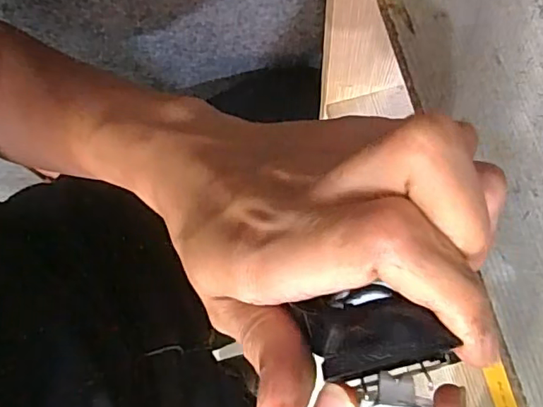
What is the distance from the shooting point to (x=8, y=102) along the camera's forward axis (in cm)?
31.7

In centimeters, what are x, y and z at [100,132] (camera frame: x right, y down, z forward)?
(-8.3, -3.4, 26.4)

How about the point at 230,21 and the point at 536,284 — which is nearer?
the point at 536,284

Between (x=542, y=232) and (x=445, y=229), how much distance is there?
12.3 centimetres

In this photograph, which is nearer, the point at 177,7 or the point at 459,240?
the point at 459,240

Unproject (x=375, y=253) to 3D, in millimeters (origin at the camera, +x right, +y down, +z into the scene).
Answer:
(26, 12, 133)

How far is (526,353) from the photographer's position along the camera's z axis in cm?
22.2

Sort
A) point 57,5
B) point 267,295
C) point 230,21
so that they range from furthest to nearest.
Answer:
point 230,21, point 57,5, point 267,295

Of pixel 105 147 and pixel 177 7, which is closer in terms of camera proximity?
pixel 105 147

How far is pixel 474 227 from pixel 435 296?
0.021m

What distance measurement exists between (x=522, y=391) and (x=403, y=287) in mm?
122

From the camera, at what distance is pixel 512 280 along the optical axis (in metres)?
0.230

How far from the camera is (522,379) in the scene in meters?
0.220

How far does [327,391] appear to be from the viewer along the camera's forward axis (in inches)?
5.93

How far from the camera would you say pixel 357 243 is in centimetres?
13.5

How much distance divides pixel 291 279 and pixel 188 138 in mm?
101

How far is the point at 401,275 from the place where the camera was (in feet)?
0.438

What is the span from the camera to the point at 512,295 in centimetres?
22.8

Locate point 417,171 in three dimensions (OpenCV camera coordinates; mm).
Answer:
(36, -8, 132)

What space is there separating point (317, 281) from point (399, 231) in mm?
30

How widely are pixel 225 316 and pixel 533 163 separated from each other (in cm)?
15.7

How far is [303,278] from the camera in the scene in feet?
0.491

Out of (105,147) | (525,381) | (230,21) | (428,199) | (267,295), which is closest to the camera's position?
(428,199)
